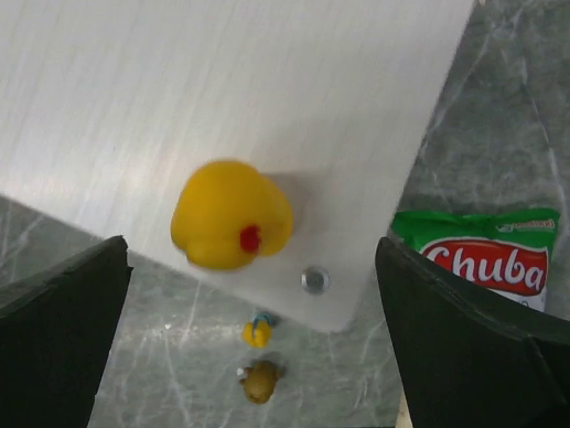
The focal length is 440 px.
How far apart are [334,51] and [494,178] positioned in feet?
1.30

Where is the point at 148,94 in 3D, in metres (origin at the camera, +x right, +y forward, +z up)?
(-0.062, 0.191, 0.054)

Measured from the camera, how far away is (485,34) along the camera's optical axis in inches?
19.93

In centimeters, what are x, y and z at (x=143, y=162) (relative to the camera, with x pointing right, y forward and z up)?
(-6.4, 19.2, 2.3)

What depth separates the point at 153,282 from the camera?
0.56m

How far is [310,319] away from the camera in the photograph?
18.6cm

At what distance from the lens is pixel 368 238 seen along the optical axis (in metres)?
0.18

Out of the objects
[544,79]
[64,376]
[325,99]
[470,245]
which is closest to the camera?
[64,376]

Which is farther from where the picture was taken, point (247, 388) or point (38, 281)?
point (247, 388)

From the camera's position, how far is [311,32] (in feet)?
0.60

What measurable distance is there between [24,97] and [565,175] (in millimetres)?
538

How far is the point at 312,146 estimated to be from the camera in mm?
183

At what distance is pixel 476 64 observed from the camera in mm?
508

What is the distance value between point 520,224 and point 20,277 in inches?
24.54

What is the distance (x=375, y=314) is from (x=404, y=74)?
39.6cm

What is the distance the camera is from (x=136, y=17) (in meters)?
0.19

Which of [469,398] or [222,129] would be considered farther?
[222,129]

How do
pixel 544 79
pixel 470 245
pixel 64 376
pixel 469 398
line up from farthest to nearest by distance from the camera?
pixel 544 79, pixel 470 245, pixel 64 376, pixel 469 398

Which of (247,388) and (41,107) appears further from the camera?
(247,388)

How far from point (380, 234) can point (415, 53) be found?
76 millimetres

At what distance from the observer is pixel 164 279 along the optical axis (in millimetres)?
555

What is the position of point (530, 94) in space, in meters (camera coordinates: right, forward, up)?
(0.284, 0.503, 0.138)

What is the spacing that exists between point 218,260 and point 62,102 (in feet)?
0.41
